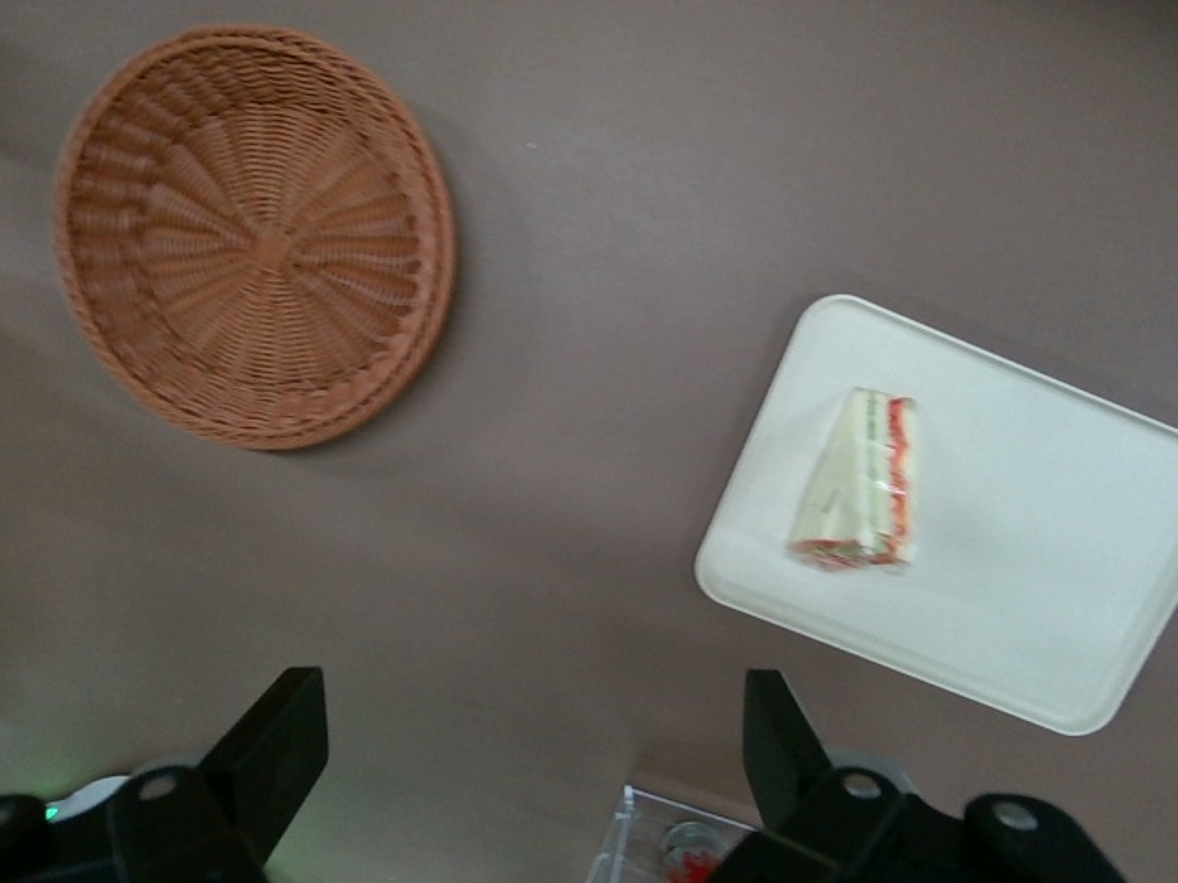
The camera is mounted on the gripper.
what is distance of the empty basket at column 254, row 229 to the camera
In camera coordinates, the empty basket at column 254, row 229 has a depth of 21.3 inches.
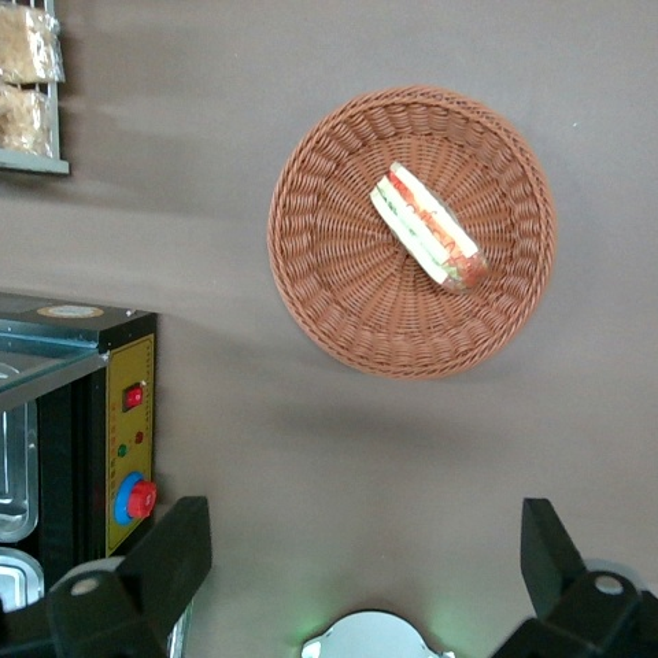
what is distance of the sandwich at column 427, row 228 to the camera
In camera coordinates, the sandwich at column 427, row 228 has a depth of 19.5 inches.
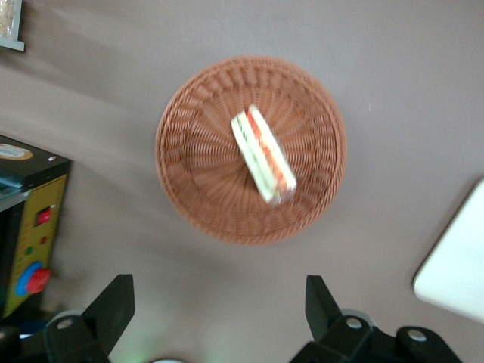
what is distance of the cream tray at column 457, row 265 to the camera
In camera coordinates, the cream tray at column 457, row 265 has a depth of 22.1 inches.
